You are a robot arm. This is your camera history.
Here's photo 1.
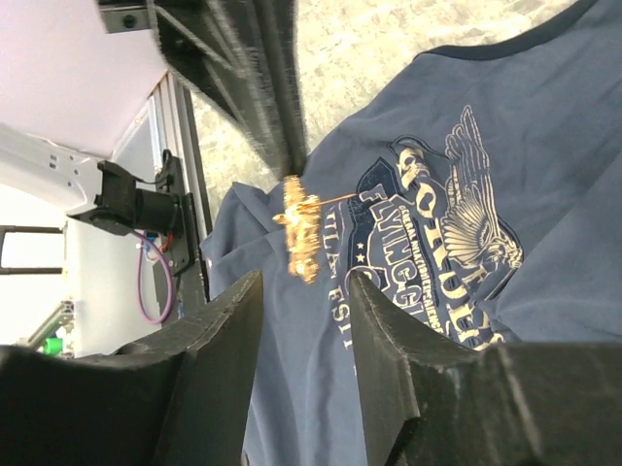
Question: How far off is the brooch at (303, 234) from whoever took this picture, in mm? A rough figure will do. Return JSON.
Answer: {"answer_mm": 132}

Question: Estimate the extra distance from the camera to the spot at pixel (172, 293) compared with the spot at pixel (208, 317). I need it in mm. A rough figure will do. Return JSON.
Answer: {"answer_mm": 474}

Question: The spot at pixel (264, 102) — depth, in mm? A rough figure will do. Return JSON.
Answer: {"answer_mm": 128}

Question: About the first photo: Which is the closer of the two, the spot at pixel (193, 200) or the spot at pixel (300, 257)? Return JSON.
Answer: {"answer": "spot at pixel (300, 257)"}

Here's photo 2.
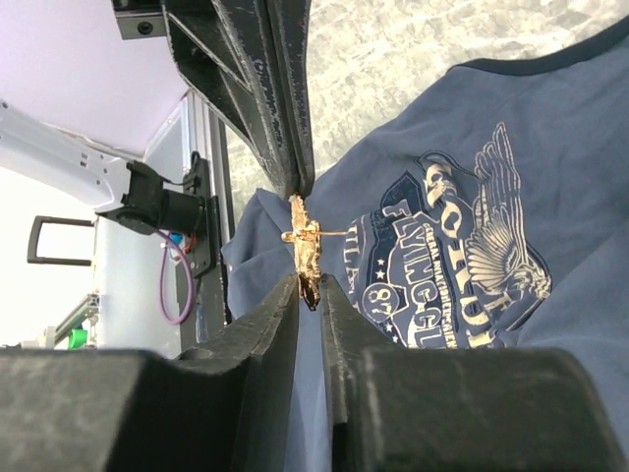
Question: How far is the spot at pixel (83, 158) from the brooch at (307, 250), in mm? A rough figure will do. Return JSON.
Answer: {"answer_mm": 427}

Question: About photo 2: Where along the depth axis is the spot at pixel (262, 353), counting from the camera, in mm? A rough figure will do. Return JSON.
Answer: {"answer_mm": 76}

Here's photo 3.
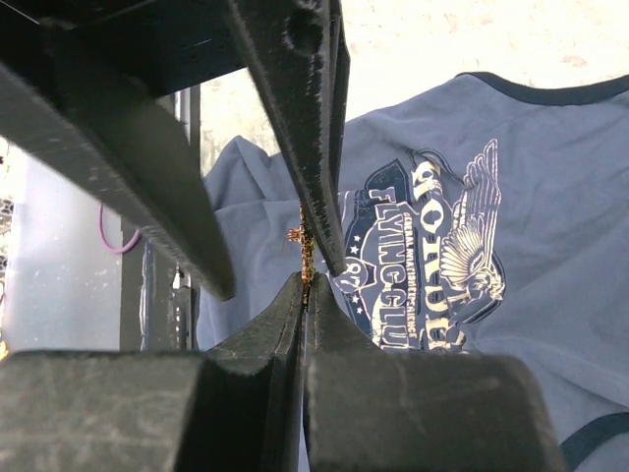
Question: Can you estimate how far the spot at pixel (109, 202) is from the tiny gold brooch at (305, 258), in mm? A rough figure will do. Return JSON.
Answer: {"answer_mm": 62}

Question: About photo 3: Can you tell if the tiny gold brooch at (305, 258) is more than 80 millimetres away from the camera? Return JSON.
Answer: {"answer": true}

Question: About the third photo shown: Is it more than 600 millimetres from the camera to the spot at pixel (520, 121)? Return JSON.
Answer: {"answer": false}

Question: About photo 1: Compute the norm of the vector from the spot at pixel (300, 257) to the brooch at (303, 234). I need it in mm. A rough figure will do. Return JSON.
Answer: {"answer_mm": 9}

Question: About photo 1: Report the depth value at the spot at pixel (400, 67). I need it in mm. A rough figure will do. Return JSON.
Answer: {"answer_mm": 371}

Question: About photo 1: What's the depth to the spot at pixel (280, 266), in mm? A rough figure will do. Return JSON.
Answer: {"answer_mm": 409}

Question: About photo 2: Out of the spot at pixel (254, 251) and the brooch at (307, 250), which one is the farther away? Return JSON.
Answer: {"answer": "spot at pixel (254, 251)"}

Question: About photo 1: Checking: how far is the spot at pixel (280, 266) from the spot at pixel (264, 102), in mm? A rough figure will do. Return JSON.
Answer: {"answer_mm": 293}

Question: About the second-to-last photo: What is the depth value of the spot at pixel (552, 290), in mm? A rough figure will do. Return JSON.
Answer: {"answer_mm": 234}

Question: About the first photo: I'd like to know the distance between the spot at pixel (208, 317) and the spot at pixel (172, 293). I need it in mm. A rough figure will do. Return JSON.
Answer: {"answer_mm": 516}

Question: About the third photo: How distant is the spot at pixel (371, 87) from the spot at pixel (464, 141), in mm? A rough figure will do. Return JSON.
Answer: {"answer_mm": 126}

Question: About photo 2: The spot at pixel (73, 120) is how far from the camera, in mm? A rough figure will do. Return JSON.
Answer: {"answer_mm": 764}

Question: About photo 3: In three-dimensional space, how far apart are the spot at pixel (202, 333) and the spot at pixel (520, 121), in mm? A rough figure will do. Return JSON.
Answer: {"answer_mm": 395}

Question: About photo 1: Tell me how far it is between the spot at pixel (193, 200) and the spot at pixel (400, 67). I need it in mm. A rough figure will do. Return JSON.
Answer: {"answer_mm": 366}

